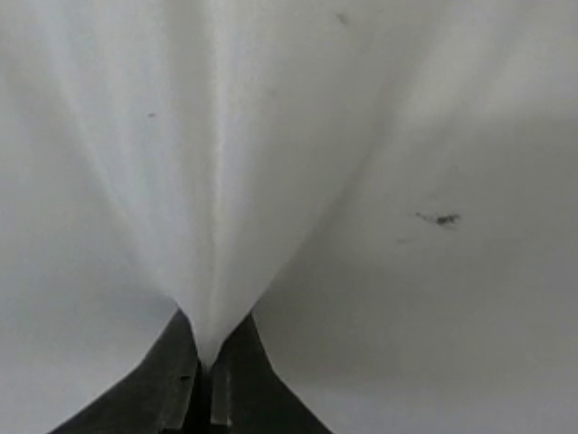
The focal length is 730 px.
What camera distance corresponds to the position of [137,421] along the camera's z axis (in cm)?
8.4

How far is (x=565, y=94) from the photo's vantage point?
175mm

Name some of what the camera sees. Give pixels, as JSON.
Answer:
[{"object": "pillow", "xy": [191, 28]}]

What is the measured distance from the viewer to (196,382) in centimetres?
10.1

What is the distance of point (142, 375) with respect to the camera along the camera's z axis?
10.0cm

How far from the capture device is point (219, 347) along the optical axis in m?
0.12
